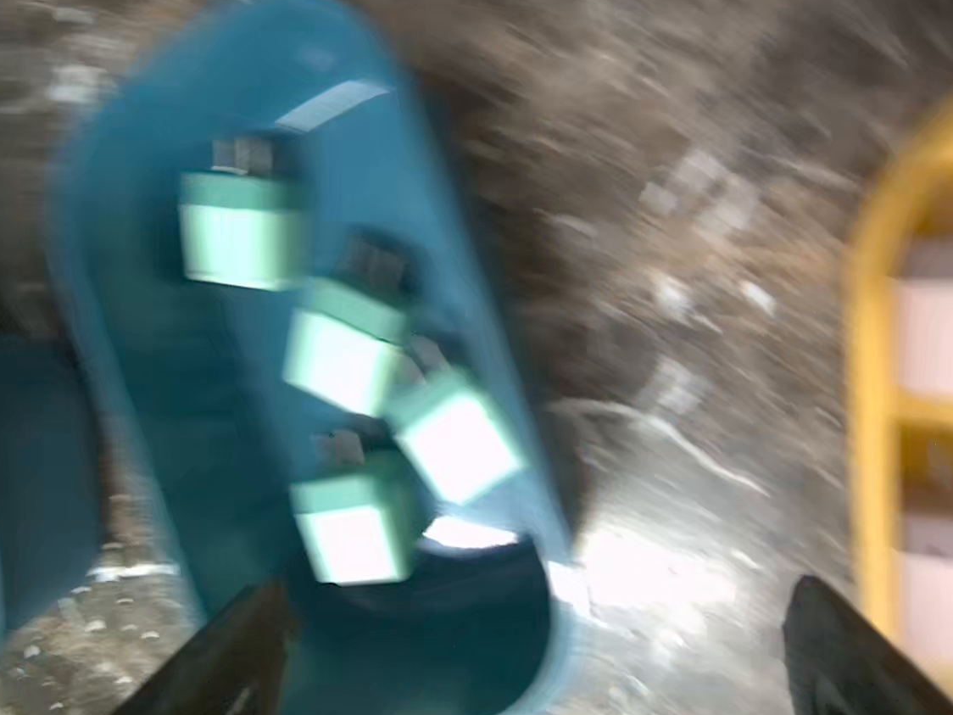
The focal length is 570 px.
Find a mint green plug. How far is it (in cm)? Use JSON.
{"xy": [359, 521], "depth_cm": 24.0}
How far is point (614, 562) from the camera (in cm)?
23.7
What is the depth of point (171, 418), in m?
0.24
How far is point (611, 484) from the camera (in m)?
0.23
